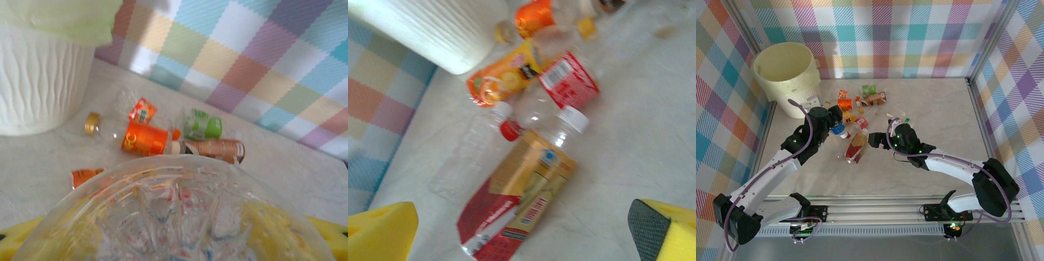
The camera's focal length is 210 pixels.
depth to the small yellow cap at pixel (92, 123) - 377 millimetres
the spot at (20, 198) range from camera - 303 millimetres
front-most of the spot at (43, 133), the spot at (21, 35) - The spot at (21, 35)
the spot at (297, 49) distance to camera - 481 millimetres
shallower of the spot at (263, 117) and the spot at (243, 46) - The spot at (243, 46)
the spot at (43, 133) / the small yellow cap at pixel (92, 123) distance - 87 millimetres
